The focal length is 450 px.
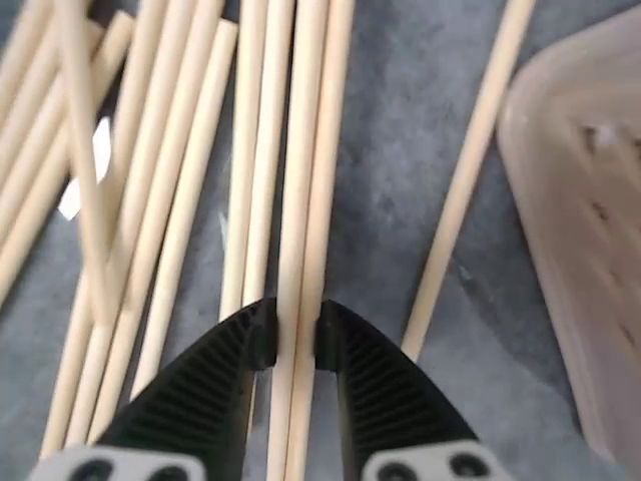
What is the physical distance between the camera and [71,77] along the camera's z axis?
0.10 meters

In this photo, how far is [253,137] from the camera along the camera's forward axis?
0.11 m

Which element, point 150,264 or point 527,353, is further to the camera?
point 527,353

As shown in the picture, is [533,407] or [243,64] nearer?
[243,64]

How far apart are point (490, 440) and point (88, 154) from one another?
0.15 metres

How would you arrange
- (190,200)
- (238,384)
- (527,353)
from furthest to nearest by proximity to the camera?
1. (527,353)
2. (190,200)
3. (238,384)

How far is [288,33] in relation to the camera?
0.345ft

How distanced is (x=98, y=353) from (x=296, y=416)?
6.2 cm

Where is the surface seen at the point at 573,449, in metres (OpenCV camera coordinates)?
(0.087, 0.075, 0.162)

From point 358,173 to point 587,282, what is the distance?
62 mm

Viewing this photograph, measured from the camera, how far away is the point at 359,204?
124 mm

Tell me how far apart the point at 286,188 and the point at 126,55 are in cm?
4.8

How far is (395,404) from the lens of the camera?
0.09 m

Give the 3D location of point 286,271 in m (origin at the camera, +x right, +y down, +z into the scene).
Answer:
(-0.012, 0.008, 0.126)

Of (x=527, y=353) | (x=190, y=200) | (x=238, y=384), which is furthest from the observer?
(x=527, y=353)

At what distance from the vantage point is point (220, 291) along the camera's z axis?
0.434 feet

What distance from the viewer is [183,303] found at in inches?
5.23

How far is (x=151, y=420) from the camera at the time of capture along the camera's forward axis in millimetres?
83

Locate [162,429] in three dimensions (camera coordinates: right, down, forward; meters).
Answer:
(-0.030, 0.034, 0.082)

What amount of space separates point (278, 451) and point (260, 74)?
0.11 m

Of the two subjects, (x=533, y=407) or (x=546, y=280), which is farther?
(x=533, y=407)

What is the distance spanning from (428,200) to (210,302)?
69 millimetres

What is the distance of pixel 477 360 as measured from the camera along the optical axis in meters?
0.15
